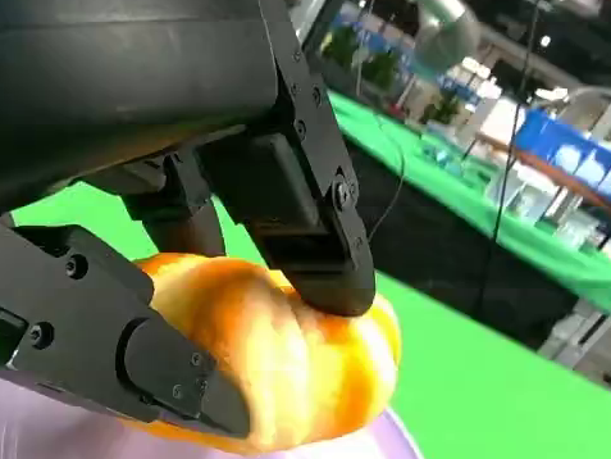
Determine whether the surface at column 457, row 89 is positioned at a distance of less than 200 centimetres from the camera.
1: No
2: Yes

1

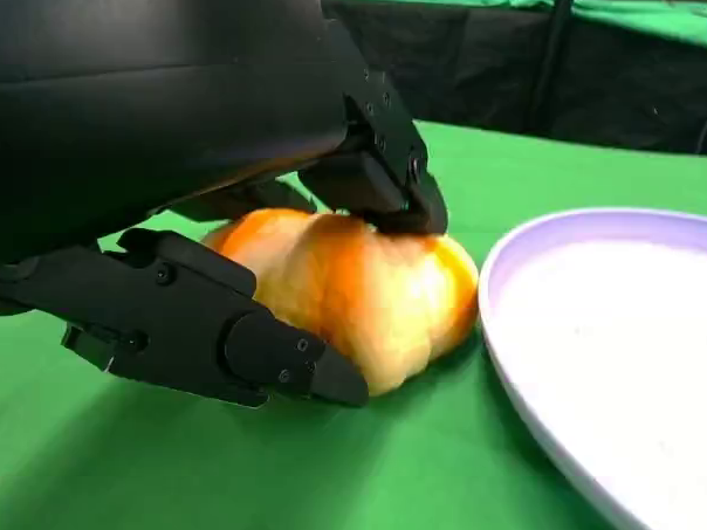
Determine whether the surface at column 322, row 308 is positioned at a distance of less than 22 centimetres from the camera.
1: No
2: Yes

2

